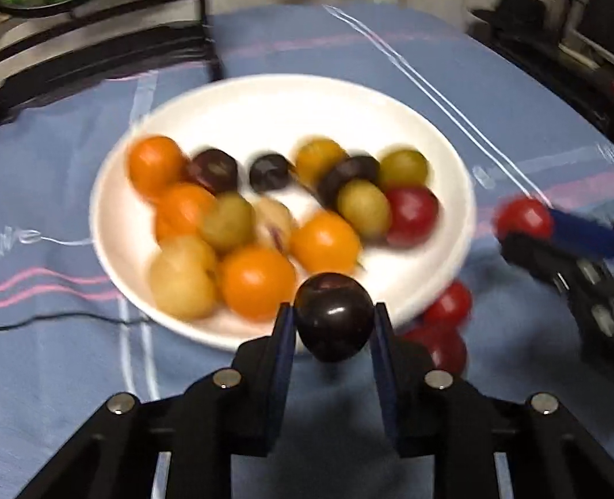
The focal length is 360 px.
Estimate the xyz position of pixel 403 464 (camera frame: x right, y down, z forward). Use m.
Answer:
(0.044, 0.104, 0.143)

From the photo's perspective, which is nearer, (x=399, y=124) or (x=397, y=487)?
(x=397, y=487)

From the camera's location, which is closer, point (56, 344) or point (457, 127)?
point (56, 344)

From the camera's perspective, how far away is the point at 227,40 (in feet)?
1.413

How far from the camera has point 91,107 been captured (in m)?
0.331

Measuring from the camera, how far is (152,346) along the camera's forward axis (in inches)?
7.07

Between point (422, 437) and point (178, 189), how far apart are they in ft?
0.562

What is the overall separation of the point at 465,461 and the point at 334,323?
0.061 metres

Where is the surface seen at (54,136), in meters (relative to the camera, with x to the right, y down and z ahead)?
(-0.275, -0.114, 0.296)

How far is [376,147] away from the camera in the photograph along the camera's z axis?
0.899ft

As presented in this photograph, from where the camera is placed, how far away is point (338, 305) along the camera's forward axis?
0.108 meters

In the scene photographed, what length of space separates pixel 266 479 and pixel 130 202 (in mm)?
191

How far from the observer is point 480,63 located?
0.395 metres

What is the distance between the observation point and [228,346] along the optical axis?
0.486 feet

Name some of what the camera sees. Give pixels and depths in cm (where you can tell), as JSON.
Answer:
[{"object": "white plate", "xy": [445, 155], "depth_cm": 24.0}, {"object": "dark plum", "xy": [334, 326], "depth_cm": 10.7}, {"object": "tablecloth", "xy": [42, 374]}]

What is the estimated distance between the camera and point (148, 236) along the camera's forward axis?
0.707 feet

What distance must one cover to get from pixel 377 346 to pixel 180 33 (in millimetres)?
435

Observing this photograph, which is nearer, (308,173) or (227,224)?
(227,224)
